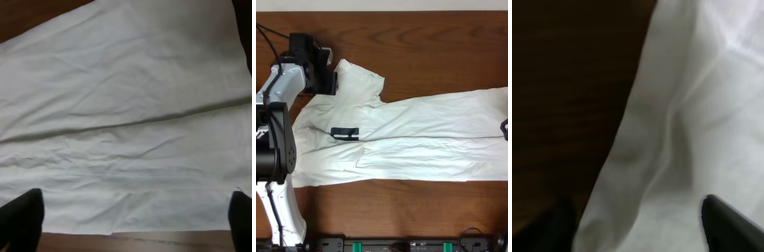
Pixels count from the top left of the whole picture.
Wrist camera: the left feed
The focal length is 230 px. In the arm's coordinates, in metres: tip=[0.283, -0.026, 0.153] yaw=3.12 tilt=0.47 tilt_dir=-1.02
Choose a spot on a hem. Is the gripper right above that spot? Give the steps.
Hem: at (126, 129)
Spot straight below the gripper: (175, 151)
Error right in the image ≈ -0.058 m
Error up in the image ≈ 0.023 m
Image right, in the arm's axes = (cos(yaw), sin(yaw)) = (cos(3.12), sin(3.12)) = (-1.000, 0.022)
Image up, in the arm's axes = (-sin(yaw), cos(yaw)) = (-0.022, -1.000)
Move = error right × image right + error up × image up = -0.058 × (-1.000, 0.022) + 0.023 × (-0.022, -1.000) = (0.057, -0.024) m
New position = tip + move = (0.283, -0.026) + (0.057, -0.024) = (0.340, -0.050) m
Length of the move = √(0.057² + (-0.024)²) = 0.062 m
Lined up (within 0.02 m)? 0.062 ≥ 0.02, so no
